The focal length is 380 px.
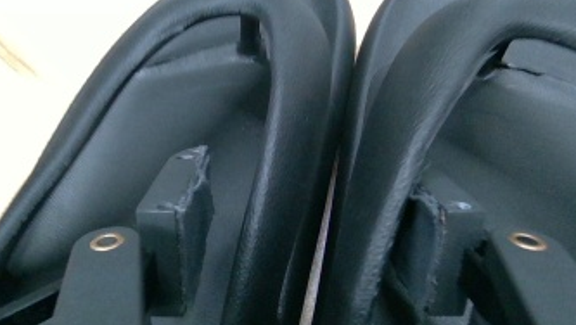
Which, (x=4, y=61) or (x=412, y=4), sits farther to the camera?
(x=4, y=61)

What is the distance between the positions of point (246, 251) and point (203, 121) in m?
0.091

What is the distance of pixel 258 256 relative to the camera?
0.256 feet

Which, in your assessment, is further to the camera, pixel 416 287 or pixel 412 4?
pixel 412 4

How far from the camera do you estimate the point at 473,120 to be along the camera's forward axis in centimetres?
14.7

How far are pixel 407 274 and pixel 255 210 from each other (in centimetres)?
3.5

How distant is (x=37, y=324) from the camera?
0.062 m

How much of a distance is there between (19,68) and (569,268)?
0.251 meters

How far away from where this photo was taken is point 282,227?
82mm

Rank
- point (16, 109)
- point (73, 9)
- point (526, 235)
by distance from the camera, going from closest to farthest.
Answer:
1. point (526, 235)
2. point (16, 109)
3. point (73, 9)

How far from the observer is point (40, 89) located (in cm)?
19.1

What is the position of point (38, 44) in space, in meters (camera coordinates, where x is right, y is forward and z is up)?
(-0.147, 0.209, 0.070)

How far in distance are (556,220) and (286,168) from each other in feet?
0.280

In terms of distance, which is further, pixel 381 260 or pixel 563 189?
pixel 563 189

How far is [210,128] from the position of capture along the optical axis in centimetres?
15.3

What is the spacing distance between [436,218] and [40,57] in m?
0.224

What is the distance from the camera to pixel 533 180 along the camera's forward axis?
12.7 centimetres

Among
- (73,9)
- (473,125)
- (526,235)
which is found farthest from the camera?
(73,9)

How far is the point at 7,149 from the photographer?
0.574ft

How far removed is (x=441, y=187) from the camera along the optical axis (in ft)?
0.265

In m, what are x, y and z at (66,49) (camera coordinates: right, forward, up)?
(-0.125, 0.203, 0.064)

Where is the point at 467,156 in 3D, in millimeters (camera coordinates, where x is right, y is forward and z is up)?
(63, 137, 2)

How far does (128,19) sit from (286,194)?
0.578 feet
